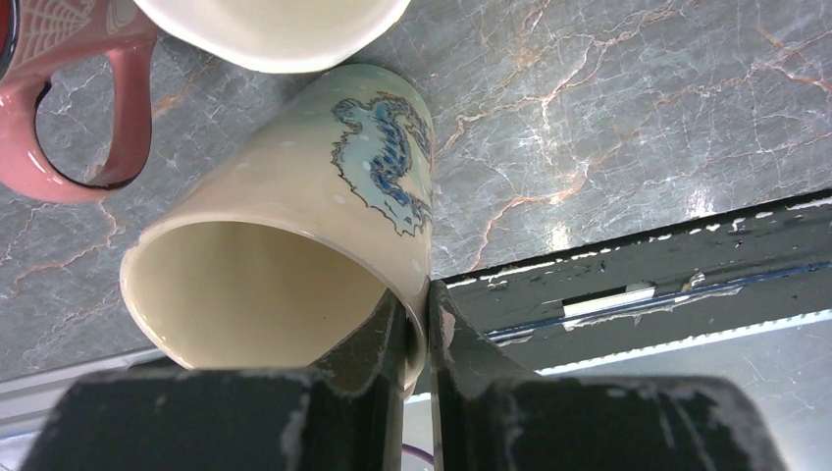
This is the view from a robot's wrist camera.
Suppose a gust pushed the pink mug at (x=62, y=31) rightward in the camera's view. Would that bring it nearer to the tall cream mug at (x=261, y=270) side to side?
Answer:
yes
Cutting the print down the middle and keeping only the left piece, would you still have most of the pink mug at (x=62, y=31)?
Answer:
yes
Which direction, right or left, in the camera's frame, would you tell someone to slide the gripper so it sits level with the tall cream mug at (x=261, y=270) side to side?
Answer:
left
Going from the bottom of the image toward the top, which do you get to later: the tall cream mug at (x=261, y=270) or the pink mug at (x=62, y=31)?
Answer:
the pink mug
